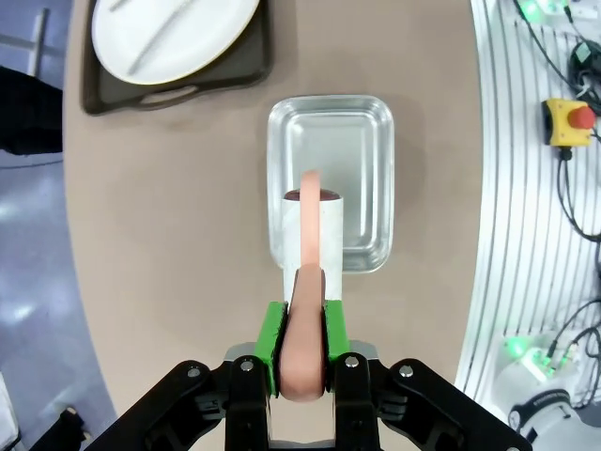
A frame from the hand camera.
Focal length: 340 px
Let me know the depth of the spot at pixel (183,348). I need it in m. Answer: about 0.470 m
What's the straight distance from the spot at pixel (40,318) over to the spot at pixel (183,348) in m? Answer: about 1.874 m
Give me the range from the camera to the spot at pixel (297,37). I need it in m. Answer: about 0.364 m
